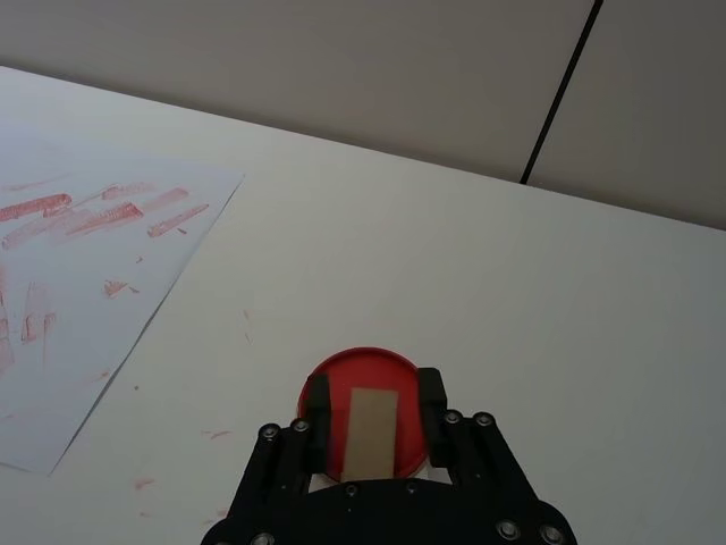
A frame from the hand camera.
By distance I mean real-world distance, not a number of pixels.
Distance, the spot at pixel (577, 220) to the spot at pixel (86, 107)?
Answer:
~15.3 inches
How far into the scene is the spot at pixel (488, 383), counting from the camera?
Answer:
~9.4 inches
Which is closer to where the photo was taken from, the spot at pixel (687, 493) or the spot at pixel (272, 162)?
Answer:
The spot at pixel (687, 493)
